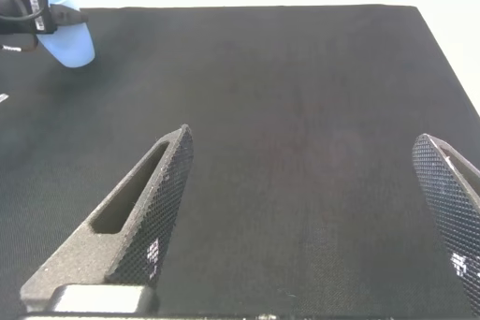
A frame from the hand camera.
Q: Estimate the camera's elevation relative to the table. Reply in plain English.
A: The camera is at 292 mm.
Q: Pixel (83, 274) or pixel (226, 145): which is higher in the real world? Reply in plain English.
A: It's pixel (83, 274).
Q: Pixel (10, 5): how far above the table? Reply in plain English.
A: Its height is 120 mm.
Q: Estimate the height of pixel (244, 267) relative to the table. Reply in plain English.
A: It's 0 mm up.
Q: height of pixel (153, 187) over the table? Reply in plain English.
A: It's 212 mm up.
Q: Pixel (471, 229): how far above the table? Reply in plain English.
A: Its height is 205 mm.
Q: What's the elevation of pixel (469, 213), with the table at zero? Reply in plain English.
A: It's 207 mm up.
